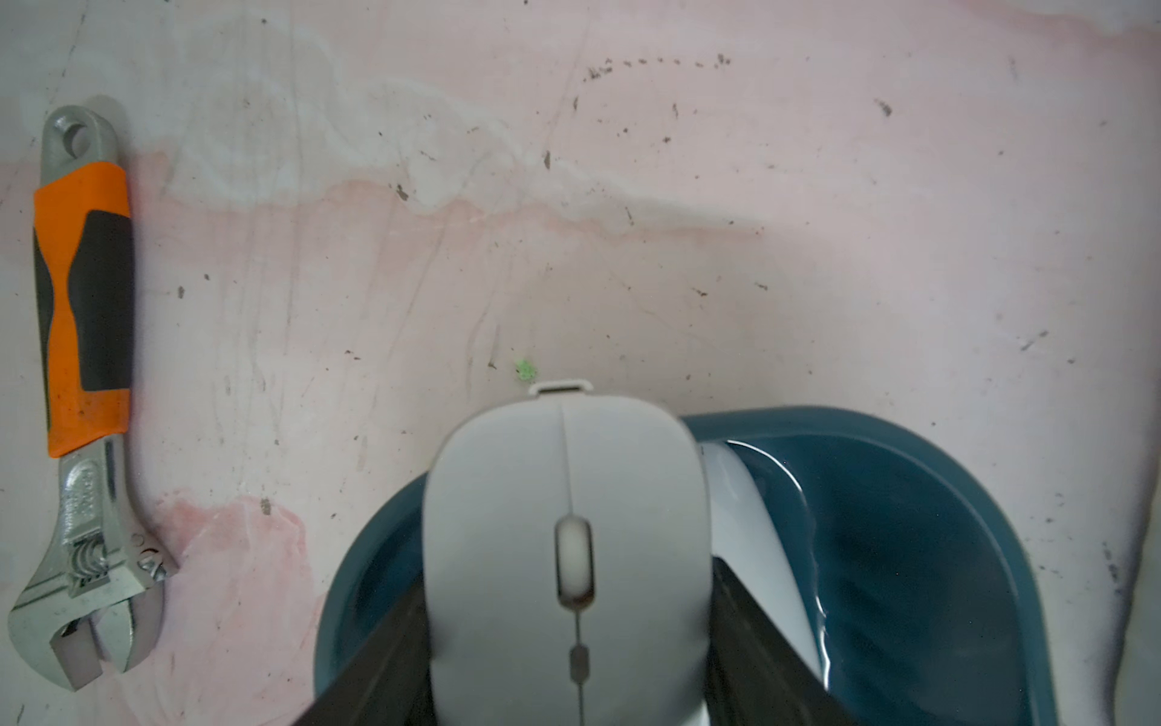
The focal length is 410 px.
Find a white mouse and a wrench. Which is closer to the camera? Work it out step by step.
White mouse: pixel (566, 500), depth ≈ 7.4 cm
Wrench: pixel (91, 598), depth ≈ 15.1 cm
Compare the depths: 7.4 < 15.1
Closer to the camera: white mouse
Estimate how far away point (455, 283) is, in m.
0.158
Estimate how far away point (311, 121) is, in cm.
15.8
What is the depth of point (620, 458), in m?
0.076
